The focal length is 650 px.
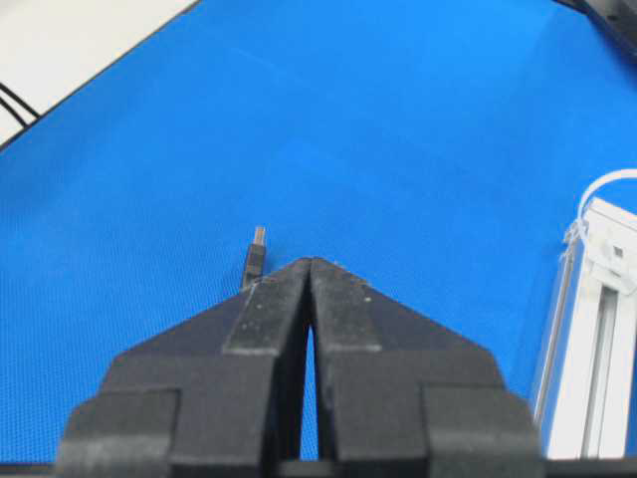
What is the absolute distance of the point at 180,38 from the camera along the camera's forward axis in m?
0.39

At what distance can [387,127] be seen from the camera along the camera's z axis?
38.1cm

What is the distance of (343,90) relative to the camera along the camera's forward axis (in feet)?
1.29

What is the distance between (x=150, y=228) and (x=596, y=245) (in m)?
0.21

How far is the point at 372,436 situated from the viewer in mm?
78

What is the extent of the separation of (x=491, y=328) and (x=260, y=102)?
7.02 inches

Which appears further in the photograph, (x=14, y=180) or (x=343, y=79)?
(x=343, y=79)

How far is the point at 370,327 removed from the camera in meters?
0.11

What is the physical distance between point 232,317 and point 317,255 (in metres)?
0.19

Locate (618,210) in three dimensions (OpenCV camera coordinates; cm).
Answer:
(15.2, -1.9, 32.3)

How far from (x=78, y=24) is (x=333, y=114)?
6.26 inches

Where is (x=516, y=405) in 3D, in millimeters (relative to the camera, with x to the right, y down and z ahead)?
(25, 19, 80)

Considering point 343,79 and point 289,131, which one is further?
point 343,79

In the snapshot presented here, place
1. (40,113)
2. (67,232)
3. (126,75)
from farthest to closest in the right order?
(126,75) → (40,113) → (67,232)

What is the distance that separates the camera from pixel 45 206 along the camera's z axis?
0.931 feet

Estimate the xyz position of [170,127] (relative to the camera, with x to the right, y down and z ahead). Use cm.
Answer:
(-7.4, -6.2, 33.6)

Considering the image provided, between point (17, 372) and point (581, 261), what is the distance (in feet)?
0.79

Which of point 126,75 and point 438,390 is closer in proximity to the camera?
point 438,390

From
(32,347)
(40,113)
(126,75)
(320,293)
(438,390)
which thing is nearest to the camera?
(438,390)

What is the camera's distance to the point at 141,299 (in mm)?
264

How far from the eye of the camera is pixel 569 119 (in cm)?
43.4

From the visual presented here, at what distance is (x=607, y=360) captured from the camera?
10.35 inches

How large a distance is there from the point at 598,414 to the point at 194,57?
28.5 centimetres
